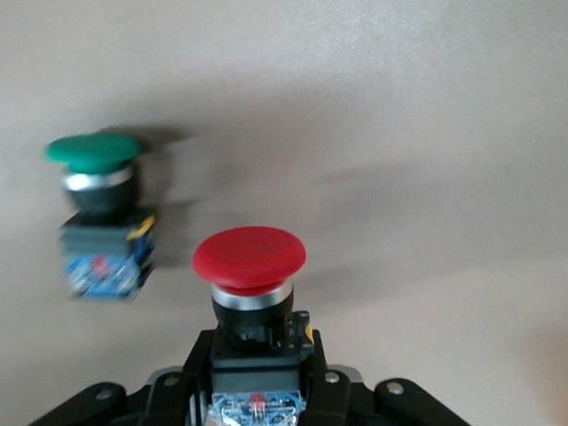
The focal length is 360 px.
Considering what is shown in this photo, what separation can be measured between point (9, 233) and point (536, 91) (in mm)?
288

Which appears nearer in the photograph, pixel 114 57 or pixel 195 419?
pixel 195 419

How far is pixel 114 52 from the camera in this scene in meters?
0.17

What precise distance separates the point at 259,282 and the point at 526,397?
0.756 feet

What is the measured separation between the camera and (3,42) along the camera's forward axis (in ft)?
0.55

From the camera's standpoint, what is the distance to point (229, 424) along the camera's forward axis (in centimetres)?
13.6

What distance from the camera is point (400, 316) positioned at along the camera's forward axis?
0.22m

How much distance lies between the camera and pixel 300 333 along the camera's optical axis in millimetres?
139

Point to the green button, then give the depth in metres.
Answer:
(101, 212), 0.171 metres

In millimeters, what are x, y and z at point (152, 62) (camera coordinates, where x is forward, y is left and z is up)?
(170, 63, 72)

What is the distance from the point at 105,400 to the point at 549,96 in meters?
0.22

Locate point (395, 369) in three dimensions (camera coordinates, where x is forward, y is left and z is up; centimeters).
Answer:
(23.0, -7.3, -10.2)

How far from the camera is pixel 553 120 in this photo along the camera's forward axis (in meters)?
0.17

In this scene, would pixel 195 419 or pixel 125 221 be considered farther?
pixel 125 221

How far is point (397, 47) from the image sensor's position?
0.544ft

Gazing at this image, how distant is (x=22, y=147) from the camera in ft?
0.61

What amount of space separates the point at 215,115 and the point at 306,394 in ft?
0.43
